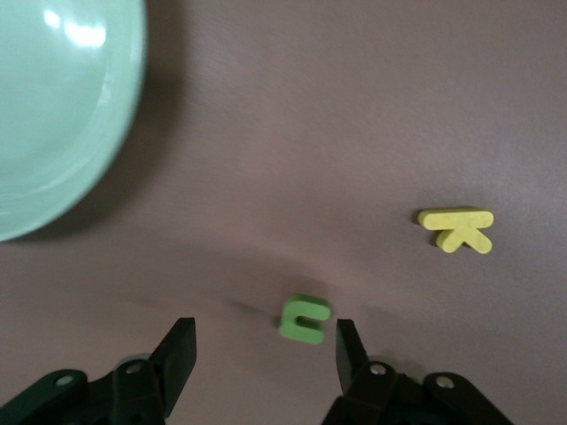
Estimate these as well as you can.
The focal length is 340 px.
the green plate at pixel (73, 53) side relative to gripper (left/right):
Left
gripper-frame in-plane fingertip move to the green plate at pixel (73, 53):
Left by 8.9 cm, then up by 13.8 cm
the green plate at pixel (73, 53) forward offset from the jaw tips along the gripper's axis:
0.6 cm
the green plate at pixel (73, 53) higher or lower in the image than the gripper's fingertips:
Higher
